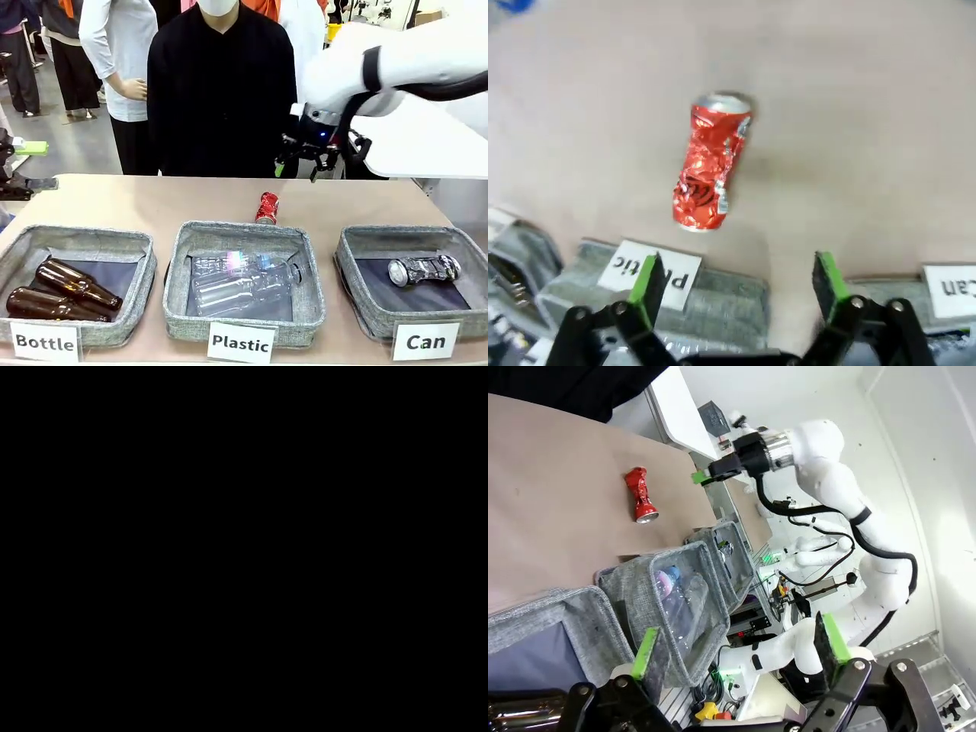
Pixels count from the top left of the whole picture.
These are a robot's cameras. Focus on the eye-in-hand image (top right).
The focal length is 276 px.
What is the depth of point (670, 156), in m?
0.293
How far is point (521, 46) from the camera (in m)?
0.284
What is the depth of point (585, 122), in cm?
30.1
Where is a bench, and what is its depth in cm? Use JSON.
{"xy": [869, 137], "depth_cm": 24.2}
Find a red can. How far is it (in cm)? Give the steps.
Pixel: (710, 163)
Endpoints: (695, 231), (726, 94)
Apparent size = √((726 − 695)² + (231 − 94)²) = 140 px
Real size ≈ 13.0 cm
Depth = focal length × real size ÷ apparent size = 276 × 13.0 ÷ 140 = 25.6 cm
